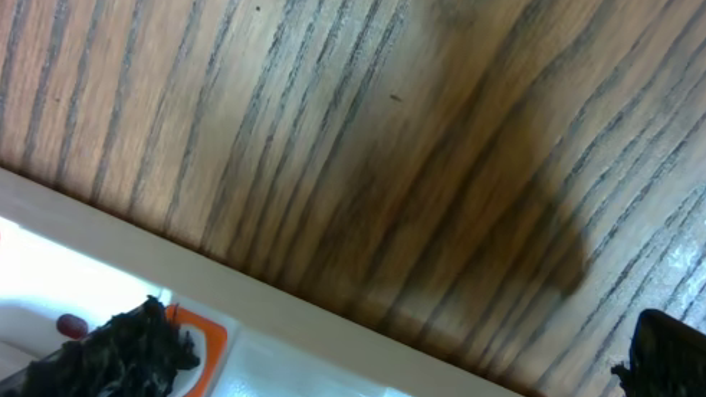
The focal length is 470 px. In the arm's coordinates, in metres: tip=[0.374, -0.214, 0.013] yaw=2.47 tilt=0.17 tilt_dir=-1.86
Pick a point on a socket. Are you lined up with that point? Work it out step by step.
Socket: at (283, 337)
Spot straight below the gripper: (412, 275)
Error right in the picture ~ -0.028 m
Error up in the picture ~ -0.007 m
Picture right, in the arm's axes = (cos(yaw), sin(yaw)) = (cos(2.47), sin(2.47)) = (-0.783, 0.622)
Picture up, in the arm's axes = (-sin(yaw), cos(yaw)) = (-0.622, -0.783)
Move = error right * picture right + error up * picture up = -0.028 * (-0.783, 0.622) + (-0.007) * (-0.622, -0.783) = (0.026, -0.012) m
Target = tip + move = (0.374, -0.214) + (0.026, -0.012) = (0.400, -0.226) m
Length of the move = sqrt(0.026**2 + (-0.012)**2) = 0.029 m
Lined up (within 0.02 m)? 0.029 >= 0.02, so no
